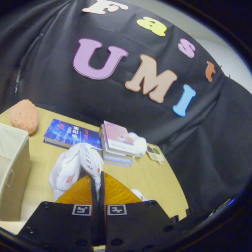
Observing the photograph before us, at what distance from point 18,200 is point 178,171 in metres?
1.24

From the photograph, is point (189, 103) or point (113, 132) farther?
point (189, 103)

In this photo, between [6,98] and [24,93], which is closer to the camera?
[6,98]

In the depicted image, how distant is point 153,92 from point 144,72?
0.19 meters

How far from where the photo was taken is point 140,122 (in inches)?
37.19

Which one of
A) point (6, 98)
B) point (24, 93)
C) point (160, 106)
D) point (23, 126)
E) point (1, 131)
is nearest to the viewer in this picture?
point (1, 131)

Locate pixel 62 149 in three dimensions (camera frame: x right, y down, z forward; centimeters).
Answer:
(-26.3, 11.4, 41.7)

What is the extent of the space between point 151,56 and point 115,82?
36.8 cm

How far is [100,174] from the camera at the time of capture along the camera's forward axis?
0.429ft

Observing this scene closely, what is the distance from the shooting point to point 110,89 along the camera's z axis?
756mm

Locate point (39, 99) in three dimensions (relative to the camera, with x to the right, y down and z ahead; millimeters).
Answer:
(-599, -233, 627)

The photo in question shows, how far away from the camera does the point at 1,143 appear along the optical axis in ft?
0.57

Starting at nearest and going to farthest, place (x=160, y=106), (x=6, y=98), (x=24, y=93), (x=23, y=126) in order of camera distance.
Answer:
(x=23, y=126), (x=6, y=98), (x=24, y=93), (x=160, y=106)

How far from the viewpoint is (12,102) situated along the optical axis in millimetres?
504

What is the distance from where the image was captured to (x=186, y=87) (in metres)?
0.88

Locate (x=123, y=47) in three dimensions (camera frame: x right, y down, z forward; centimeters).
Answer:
(2.3, -60.7, 60.2)

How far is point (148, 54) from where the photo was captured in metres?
0.67

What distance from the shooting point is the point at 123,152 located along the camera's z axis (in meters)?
0.51

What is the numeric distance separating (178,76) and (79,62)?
2.509 feet

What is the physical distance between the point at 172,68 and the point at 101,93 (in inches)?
24.50

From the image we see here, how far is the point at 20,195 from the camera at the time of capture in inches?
5.42

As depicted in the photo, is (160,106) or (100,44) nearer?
(100,44)

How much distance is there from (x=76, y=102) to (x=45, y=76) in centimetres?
31.0
